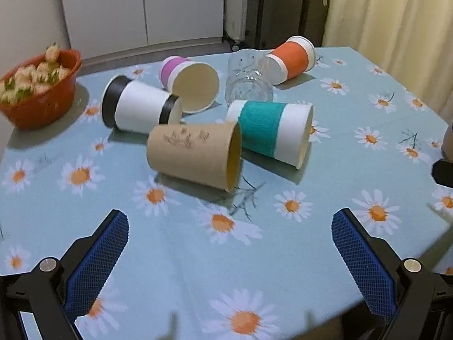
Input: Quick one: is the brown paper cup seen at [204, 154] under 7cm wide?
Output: Yes.
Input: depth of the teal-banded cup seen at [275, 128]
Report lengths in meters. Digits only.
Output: 0.26
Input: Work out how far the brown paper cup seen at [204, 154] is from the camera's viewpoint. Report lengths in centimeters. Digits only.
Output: 23
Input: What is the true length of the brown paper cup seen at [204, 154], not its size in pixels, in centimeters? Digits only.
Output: 10
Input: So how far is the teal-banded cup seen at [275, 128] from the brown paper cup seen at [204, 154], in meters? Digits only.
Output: 0.08
